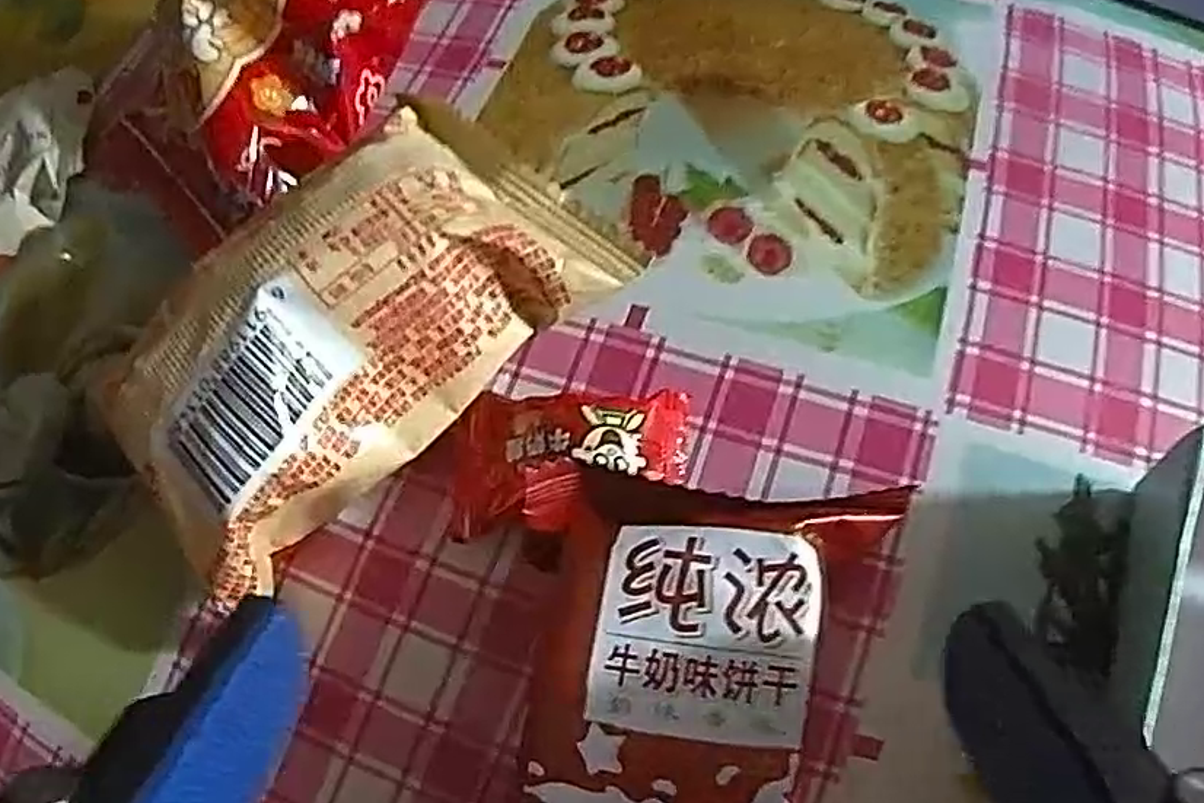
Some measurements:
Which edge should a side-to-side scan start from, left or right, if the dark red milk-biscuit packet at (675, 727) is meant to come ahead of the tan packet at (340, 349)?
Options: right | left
right
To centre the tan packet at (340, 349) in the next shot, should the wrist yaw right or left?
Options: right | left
left
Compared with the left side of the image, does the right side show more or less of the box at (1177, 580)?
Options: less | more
more
